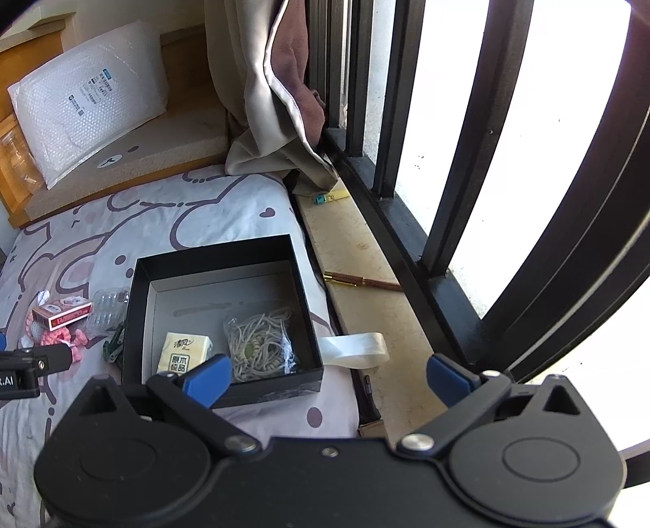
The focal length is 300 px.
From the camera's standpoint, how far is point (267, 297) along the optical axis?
14.55 inches

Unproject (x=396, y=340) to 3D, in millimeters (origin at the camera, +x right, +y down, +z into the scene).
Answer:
(89, 81, 403)

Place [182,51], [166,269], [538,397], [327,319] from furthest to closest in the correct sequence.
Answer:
[182,51], [327,319], [166,269], [538,397]

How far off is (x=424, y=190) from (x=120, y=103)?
0.75m

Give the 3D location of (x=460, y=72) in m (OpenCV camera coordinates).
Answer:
(0.125, -0.203, 0.221)

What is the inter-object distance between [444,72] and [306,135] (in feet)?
1.00

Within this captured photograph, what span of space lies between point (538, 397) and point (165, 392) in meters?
0.10

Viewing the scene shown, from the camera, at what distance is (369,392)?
0.35 metres

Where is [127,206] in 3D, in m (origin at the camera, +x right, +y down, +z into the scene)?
(-0.402, -0.148, 0.486)

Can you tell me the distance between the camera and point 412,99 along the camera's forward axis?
0.996 ft

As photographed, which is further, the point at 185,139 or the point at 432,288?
the point at 185,139

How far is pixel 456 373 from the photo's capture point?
0.317 feet

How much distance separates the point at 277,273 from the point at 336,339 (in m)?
0.12

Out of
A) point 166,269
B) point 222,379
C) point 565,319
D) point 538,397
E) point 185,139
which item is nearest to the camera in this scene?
point 538,397

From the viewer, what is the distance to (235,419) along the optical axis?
0.28 m

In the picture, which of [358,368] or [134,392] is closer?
[134,392]

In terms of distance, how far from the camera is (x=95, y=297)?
34.0 cm

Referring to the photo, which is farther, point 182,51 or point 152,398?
point 182,51

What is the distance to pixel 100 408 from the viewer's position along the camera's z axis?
0.06m

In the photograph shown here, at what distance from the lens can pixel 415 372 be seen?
14.64 inches

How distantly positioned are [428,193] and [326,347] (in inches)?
8.69

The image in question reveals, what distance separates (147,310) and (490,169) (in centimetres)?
41.5

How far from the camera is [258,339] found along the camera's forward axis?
0.31 m
